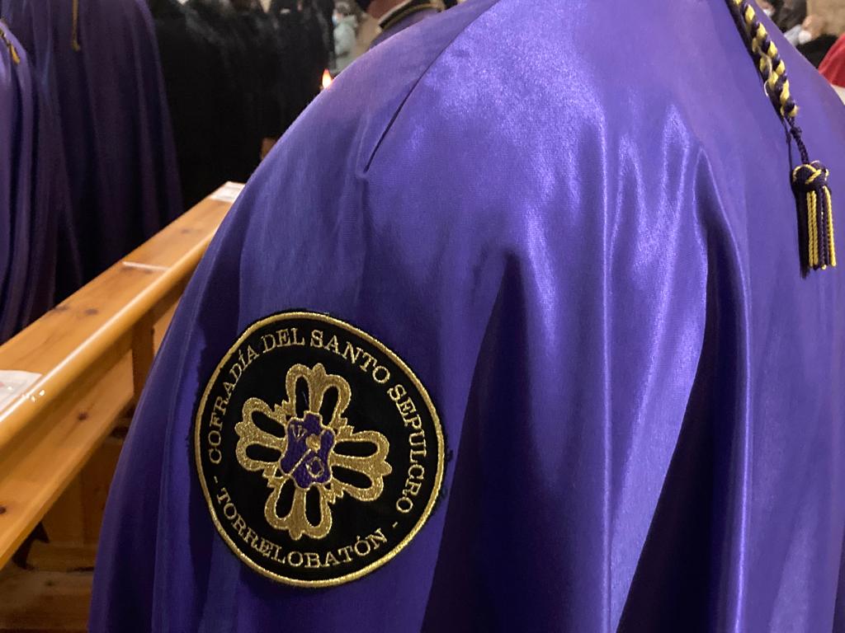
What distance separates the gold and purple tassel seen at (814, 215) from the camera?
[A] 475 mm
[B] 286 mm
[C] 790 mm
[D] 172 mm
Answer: C
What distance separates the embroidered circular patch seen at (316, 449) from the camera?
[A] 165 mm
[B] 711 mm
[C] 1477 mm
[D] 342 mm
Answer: B
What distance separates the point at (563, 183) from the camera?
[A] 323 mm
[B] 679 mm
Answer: B
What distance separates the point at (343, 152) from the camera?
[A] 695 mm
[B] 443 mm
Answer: A
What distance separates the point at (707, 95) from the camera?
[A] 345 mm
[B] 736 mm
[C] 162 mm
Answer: B
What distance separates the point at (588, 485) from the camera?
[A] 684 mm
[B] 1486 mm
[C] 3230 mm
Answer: A
